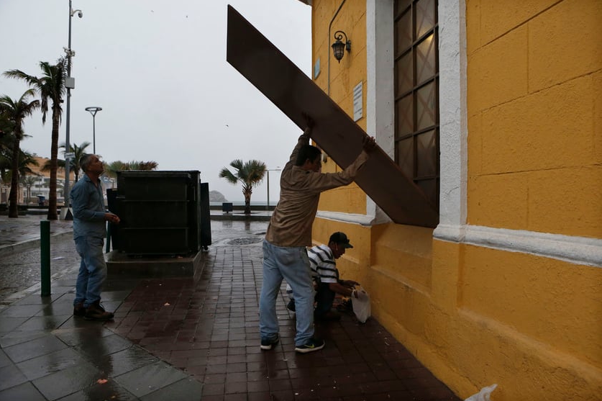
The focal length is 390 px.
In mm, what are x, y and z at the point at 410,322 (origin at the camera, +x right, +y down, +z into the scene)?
(995, 1112, 3503)

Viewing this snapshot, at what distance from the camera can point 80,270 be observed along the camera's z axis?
4530mm

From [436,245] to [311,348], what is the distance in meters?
1.44

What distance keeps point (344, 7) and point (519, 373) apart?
5.60 metres

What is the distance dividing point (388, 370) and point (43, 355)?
2.98 m

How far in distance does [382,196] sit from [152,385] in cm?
258

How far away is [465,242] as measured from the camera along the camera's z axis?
281 centimetres

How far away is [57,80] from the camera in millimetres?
22578

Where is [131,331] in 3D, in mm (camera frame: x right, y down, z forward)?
(-1766, 1368, 4029)

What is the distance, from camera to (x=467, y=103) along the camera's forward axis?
2.90 m

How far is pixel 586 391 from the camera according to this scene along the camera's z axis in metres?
1.87

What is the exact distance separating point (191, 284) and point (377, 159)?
419cm

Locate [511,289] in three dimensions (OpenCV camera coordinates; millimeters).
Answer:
(1311, 556, 2403)

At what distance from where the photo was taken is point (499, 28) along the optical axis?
2.55 metres

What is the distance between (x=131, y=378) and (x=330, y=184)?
7.19 feet

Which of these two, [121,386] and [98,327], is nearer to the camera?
[121,386]

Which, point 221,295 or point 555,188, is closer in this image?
point 555,188

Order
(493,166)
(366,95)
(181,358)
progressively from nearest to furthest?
(493,166) < (181,358) < (366,95)

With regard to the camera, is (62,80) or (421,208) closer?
(421,208)

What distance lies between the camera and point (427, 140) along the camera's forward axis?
3881 mm

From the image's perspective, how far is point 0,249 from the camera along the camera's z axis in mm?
9422

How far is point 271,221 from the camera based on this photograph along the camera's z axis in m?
3.64

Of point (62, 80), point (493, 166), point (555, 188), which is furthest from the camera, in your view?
point (62, 80)
